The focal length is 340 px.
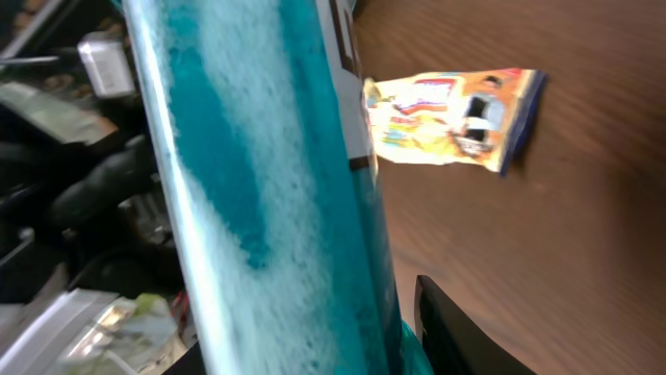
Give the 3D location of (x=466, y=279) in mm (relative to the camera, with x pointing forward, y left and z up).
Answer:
(325, -132, -90)

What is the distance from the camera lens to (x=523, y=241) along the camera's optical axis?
31.6cm

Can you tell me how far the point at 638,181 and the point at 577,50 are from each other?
154 mm

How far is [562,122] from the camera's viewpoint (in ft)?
1.108

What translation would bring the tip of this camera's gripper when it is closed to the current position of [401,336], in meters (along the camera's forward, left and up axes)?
(-0.021, -0.016, 0.002)

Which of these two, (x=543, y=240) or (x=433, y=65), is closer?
(x=543, y=240)

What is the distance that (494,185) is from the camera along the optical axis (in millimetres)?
345

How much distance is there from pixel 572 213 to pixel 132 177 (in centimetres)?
39.1

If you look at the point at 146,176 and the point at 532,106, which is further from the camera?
the point at 532,106

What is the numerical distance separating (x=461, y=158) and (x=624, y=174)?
0.139 metres

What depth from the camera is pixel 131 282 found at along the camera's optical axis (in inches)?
13.49

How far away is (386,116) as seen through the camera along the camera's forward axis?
1.283ft

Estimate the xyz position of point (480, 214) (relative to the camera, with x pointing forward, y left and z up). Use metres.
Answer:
(0.341, -0.152, -0.028)

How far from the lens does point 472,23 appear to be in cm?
42.5

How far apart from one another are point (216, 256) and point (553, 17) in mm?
472

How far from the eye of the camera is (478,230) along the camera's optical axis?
336mm

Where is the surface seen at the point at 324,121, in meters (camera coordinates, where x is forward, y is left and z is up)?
(0.058, 0.001, 0.011)

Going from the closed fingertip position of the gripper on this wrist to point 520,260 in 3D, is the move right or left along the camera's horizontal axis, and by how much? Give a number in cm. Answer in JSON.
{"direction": "right", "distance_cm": 17.7}

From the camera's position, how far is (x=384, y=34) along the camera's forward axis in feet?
1.583

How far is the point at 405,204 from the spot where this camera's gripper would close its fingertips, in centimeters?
29.6

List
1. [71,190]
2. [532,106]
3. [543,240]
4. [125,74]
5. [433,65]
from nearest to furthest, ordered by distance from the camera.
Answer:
1. [125,74]
2. [71,190]
3. [543,240]
4. [532,106]
5. [433,65]

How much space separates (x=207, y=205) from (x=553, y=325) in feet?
1.086

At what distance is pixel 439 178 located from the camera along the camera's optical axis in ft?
1.222

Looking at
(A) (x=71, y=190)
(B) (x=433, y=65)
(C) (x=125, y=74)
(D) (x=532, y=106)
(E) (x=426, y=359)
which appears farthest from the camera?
(B) (x=433, y=65)

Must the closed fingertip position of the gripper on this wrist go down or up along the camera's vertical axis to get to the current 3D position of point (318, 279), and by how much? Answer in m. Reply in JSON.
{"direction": "up", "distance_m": 0.019}

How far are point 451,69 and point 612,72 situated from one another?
0.158 m

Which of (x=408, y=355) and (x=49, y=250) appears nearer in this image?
(x=408, y=355)
